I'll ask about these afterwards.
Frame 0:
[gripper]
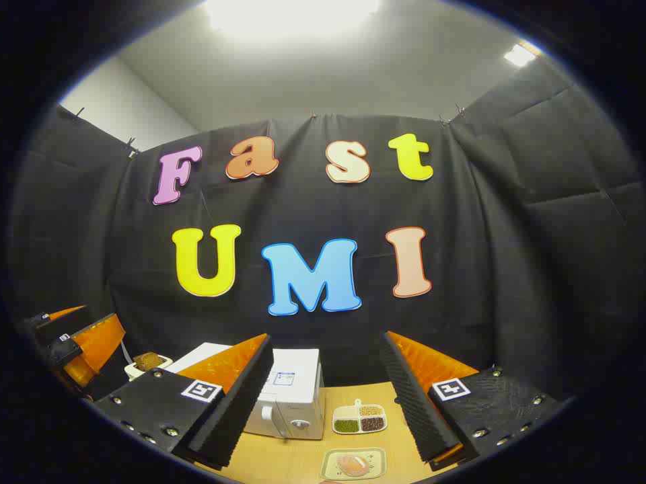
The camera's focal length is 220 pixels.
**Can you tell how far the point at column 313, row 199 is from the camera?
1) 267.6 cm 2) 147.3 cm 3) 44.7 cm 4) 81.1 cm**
4

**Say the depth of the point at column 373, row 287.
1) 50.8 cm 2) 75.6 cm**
2

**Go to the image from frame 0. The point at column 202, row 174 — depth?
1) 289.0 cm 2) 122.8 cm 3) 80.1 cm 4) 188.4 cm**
3

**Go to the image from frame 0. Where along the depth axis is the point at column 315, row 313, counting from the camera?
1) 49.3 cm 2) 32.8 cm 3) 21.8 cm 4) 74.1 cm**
4

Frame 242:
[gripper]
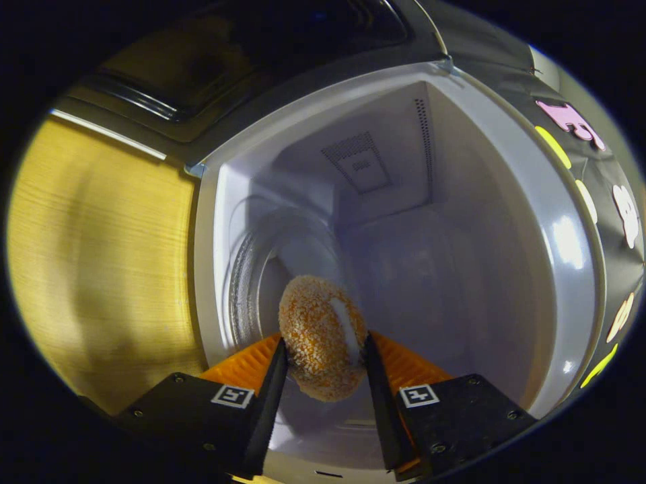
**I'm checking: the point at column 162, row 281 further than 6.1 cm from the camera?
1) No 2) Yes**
2

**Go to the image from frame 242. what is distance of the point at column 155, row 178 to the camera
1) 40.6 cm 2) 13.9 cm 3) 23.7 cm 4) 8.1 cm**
2

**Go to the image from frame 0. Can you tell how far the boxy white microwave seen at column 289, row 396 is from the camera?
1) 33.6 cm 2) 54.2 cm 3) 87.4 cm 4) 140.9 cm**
1

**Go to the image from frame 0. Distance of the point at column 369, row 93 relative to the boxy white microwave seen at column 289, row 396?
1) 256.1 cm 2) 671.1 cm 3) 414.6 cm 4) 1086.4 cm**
1

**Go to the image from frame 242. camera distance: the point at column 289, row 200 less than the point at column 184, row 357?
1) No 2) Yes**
1

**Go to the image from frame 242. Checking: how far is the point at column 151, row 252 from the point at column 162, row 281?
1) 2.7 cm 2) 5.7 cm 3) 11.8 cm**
1

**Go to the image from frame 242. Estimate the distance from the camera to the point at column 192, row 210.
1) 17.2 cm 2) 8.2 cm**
1

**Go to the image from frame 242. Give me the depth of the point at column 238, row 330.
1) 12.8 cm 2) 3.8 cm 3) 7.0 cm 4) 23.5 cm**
1

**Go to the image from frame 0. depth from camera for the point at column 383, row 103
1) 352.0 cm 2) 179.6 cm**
2

